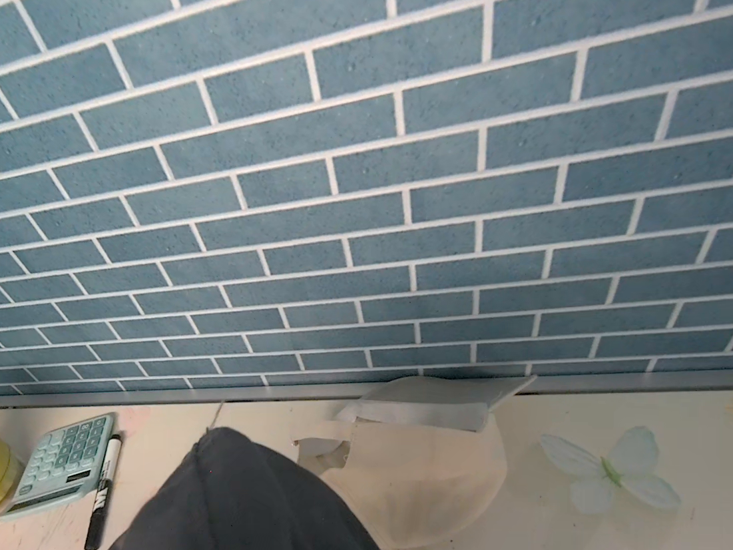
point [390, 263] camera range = 494 millimetres
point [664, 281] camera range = 500 millimetres
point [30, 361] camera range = 614 millimetres
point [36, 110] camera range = 381 millimetres
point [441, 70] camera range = 380 millimetres
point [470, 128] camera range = 409 millimetres
